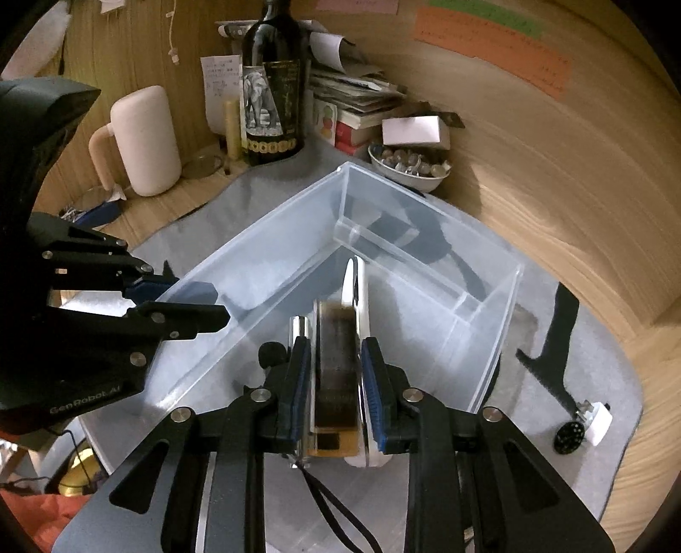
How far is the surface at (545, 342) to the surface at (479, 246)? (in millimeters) As the crow flies, the surface at (545, 342) to the surface at (479, 246) is 144 millimeters.
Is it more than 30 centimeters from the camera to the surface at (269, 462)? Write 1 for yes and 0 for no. 0
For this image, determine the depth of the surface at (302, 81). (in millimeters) Along the camera's viewing axis, the surface at (302, 81) is 226 millimeters out.
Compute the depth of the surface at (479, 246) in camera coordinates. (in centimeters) From the lens, the surface at (479, 246) is about 16.8 centimeters away.
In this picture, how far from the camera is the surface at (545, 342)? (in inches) The z-distance from the camera to the surface at (545, 342) is 7.8 inches.
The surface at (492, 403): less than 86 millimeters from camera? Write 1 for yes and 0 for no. 0
